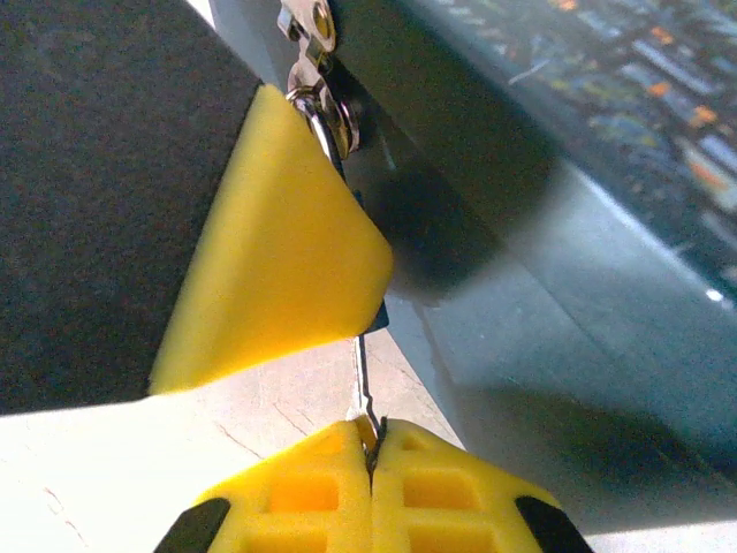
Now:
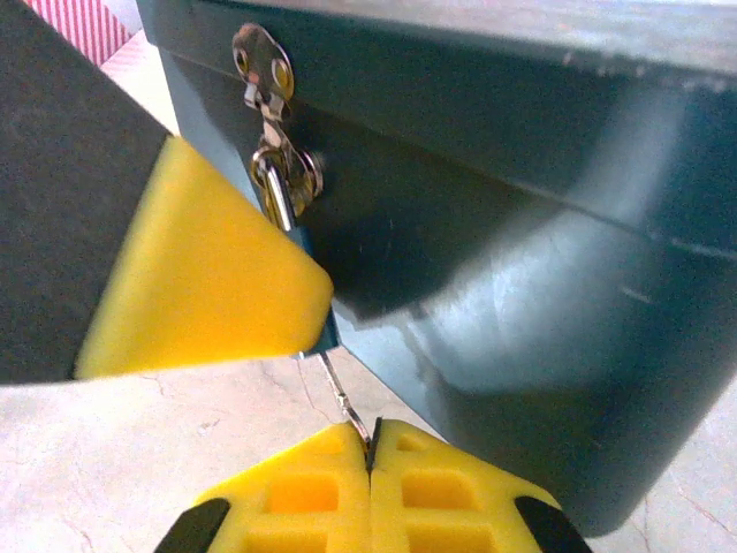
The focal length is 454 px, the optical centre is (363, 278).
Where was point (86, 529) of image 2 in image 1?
[49, 485]
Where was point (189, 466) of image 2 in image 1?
[170, 401]
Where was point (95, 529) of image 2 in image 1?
[60, 483]
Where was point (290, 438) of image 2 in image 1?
[292, 358]
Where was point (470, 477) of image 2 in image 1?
on the gripper
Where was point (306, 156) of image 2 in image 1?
moved
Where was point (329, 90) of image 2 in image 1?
moved
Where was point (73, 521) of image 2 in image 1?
[29, 479]
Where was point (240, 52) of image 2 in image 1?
out of view
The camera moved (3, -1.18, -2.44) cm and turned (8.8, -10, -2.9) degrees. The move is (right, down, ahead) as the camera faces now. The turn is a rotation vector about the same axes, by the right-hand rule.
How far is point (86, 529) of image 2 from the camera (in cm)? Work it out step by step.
Same point in image 1: (49, 485)
Lens distortion: small
Without the rotation = (49, 485) rotated by (-8.8, 10, 2.9) degrees = (124, 535)
Parallax in x = 124 - 86 = 38 px
Pixels from centre = 124 - 363 = -239 px
Depth = (focal length * move right - pixels from centre * move ahead) / parallax = (454 * 3 - (-239) * (-2.44)) / 38 = (1362 - 583.16) / 38 = 778.84 / 38 = 20.5 cm
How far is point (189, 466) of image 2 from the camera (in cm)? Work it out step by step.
Same point in image 1: (170, 401)
Lens distortion: small
Without the rotation = (170, 401) rotated by (-8.8, 10, 2.9) degrees = (243, 462)
Parallax in x = 243 - 189 = 54 px
Pixels from centre = 243 - 363 = -120 px
Depth = (focal length * move right - pixels from centre * move ahead) / parallax = (454 * 3 - (-120) * (-2.44)) / 54 = (1362 - 292.8) / 54 = 1069.2 / 54 = 19.8 cm
